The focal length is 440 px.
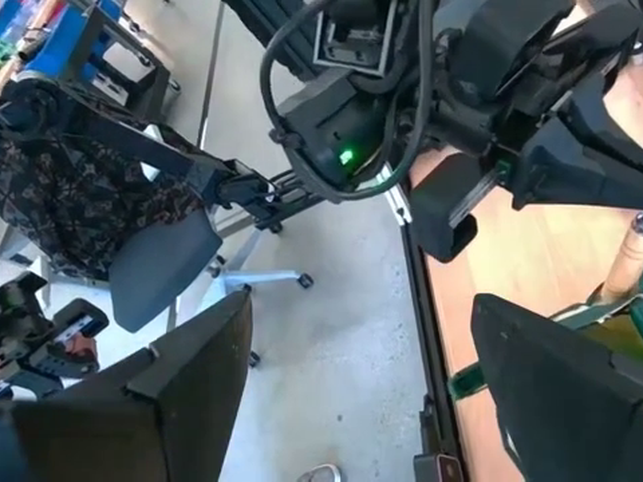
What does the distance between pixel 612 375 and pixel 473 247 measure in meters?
0.47

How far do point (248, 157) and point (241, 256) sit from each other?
0.77m

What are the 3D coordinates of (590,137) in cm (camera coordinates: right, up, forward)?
(14.5, 5.6, 23.2)

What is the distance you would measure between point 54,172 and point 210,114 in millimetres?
1746

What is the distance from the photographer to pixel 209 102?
320.6 centimetres

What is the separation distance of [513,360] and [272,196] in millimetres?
677

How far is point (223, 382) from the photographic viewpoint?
83mm

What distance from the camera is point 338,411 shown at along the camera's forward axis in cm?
148.1

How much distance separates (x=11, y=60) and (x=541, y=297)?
3548 millimetres

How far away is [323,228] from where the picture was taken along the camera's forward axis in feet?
6.28

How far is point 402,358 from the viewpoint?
1430mm

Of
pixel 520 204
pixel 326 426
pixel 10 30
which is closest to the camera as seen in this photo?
pixel 520 204

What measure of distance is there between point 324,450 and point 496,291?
3.870ft

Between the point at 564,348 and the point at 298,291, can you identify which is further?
the point at 298,291

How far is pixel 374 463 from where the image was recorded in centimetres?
133.5

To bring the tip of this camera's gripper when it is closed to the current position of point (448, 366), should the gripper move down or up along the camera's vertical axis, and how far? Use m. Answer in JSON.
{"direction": "down", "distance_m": 0.120}

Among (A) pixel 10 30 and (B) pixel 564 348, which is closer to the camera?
(B) pixel 564 348

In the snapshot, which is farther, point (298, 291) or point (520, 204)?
point (298, 291)

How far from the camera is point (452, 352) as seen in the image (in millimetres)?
478

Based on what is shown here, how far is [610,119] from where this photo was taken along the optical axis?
0.765 feet

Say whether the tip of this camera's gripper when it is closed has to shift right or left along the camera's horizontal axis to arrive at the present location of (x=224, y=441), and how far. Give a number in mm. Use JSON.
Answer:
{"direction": "left", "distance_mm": 31}

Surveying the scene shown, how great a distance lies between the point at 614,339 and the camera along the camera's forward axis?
284 millimetres

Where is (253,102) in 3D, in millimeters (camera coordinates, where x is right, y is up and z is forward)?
(-441, 904, 2830)

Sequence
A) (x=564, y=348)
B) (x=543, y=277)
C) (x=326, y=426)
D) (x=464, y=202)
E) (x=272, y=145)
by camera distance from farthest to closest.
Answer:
(x=272, y=145) → (x=326, y=426) → (x=543, y=277) → (x=464, y=202) → (x=564, y=348)

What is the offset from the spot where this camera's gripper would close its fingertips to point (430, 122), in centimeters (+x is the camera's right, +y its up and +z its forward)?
(5.5, 9.0, 15.5)

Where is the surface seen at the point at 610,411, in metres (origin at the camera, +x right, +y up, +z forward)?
(0.042, -0.025, 0.062)

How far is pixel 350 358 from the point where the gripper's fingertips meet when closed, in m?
1.49
